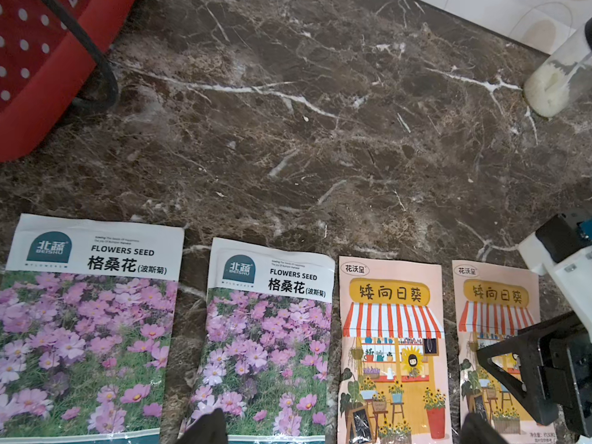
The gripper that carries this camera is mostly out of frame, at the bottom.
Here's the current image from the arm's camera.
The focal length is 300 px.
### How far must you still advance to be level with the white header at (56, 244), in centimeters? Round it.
14 centimeters

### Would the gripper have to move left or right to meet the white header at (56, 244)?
Left

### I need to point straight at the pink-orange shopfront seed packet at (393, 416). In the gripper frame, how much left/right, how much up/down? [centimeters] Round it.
5 centimeters right and 15 centimeters down

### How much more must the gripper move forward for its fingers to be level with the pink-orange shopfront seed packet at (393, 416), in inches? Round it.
5 inches

